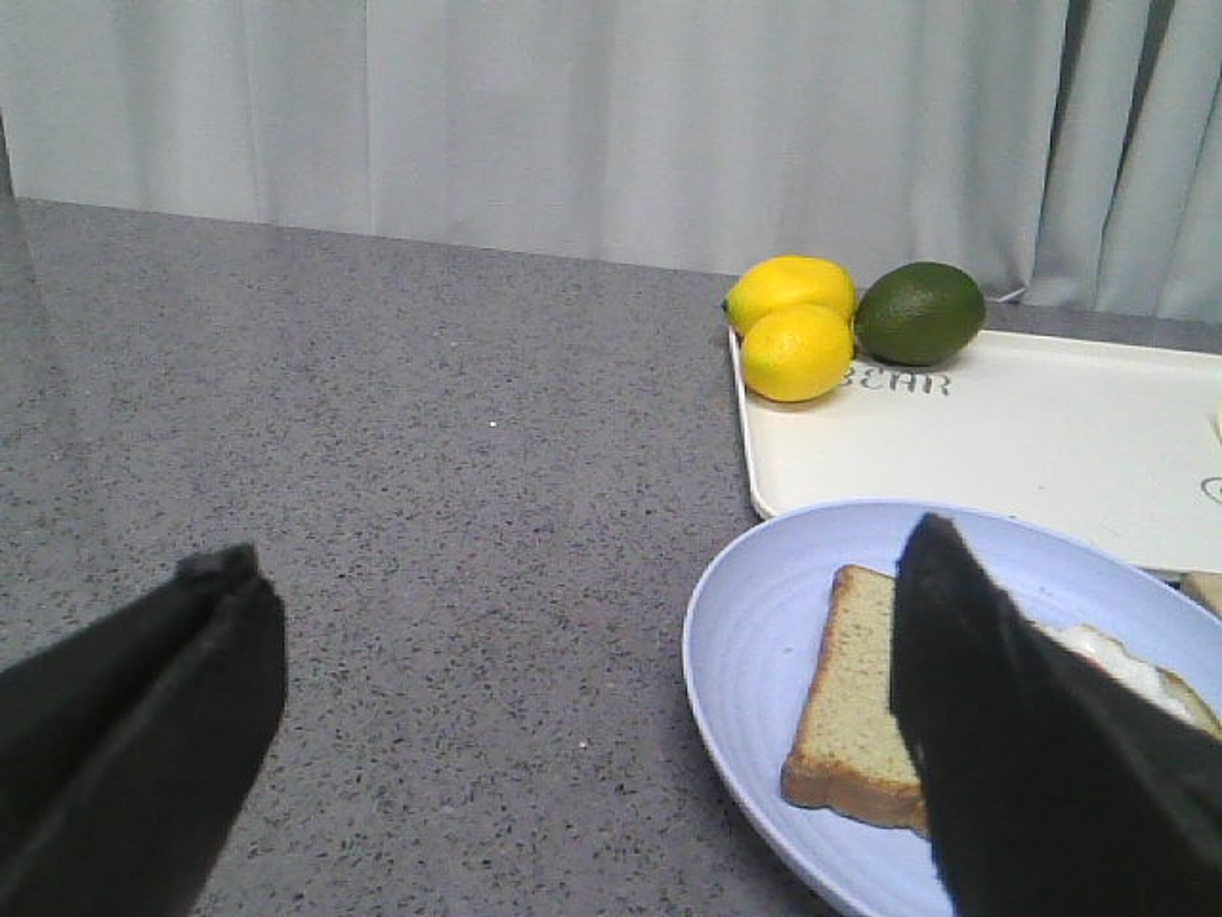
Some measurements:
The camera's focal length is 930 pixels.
Operator: Find the lemon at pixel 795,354 in the image. Is the tray at pixel 1089,440 to the right or left of it? Return JSON.
Robot: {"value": "right"}
Operator: On screen, must the pale brown-crusted bread slice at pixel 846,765 move down or up to reach the plate at pixel 757,610? Return JSON.
Robot: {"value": "up"}
Operator: Image-space vertical direction of the lemon relative to the pale brown-crusted bread slice: up or down? Return JSON.
Robot: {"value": "up"}
Operator: In this photo, would you say the pale brown-crusted bread slice is down or up from the tray at pixel 1089,440? Return JSON.
Robot: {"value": "down"}
Operator: Should the pale brown-crusted bread slice be slid right or left to be centred horizontally, assuming the camera doesn't move? Return JSON.
Robot: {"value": "left"}
Operator: In relation to the plate at pixel 757,610, is the tray at pixel 1089,440 right or left in the image? Return JSON.
Robot: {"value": "right"}
